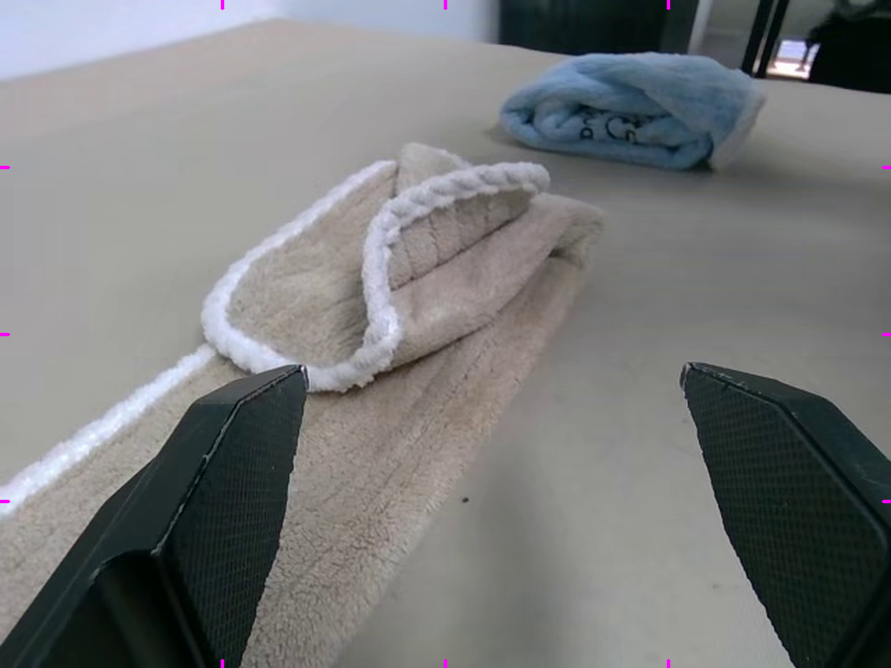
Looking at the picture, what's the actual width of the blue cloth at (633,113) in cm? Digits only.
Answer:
7
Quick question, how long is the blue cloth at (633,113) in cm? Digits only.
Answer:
15
